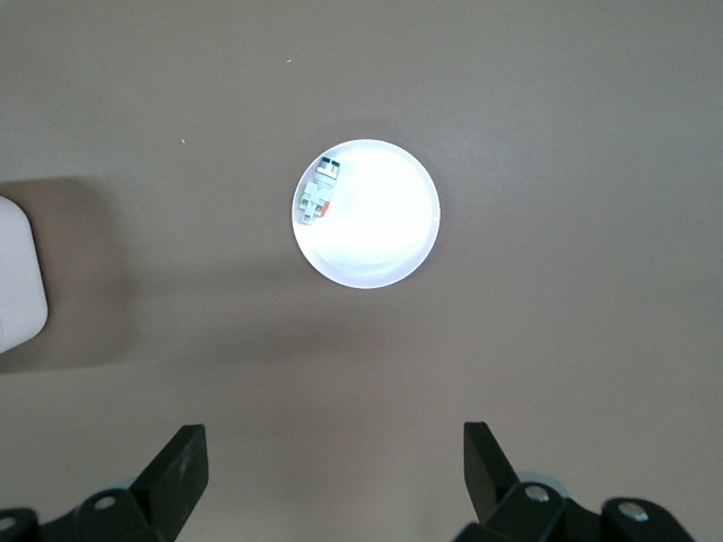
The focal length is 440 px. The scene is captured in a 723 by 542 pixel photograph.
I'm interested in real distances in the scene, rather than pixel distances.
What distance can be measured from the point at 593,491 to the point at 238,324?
54.7cm

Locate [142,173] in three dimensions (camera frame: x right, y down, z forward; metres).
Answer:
(-0.286, -0.129, 0.562)

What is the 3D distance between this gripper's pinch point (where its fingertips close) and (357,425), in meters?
0.467

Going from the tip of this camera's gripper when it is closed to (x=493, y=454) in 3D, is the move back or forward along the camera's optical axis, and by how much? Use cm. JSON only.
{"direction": "back", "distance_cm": 4.0}

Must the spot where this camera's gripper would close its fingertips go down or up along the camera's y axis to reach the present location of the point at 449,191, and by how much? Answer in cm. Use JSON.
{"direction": "up", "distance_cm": 16.3}

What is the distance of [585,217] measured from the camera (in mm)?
553

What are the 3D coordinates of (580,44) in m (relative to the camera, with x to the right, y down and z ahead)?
(0.261, -0.276, 0.522)

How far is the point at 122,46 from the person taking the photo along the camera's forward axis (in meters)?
0.539

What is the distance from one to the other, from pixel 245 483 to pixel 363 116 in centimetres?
53.2

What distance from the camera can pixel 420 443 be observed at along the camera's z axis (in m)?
0.606

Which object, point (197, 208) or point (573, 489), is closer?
point (197, 208)

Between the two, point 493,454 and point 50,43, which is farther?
point 50,43

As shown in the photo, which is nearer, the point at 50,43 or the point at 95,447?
the point at 50,43

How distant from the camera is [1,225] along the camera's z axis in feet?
1.710

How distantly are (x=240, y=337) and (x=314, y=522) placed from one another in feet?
0.965

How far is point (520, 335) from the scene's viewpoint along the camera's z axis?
0.579 metres

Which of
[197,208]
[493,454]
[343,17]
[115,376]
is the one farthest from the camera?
[115,376]

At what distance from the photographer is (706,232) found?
0.551m

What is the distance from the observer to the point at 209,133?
552 millimetres

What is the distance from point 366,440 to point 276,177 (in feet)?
1.239

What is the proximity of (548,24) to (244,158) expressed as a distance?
1.330 ft

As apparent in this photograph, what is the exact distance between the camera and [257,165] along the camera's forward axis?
1.826 ft

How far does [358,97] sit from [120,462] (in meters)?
0.606

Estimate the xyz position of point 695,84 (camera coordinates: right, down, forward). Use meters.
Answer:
(0.401, -0.229, 0.525)

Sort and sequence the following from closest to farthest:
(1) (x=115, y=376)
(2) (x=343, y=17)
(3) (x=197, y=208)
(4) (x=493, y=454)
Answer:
(4) (x=493, y=454) < (2) (x=343, y=17) < (3) (x=197, y=208) < (1) (x=115, y=376)

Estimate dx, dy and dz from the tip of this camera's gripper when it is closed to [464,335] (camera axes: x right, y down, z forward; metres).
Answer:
(0.145, 0.024, 0.418)

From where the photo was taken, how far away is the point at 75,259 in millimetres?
582
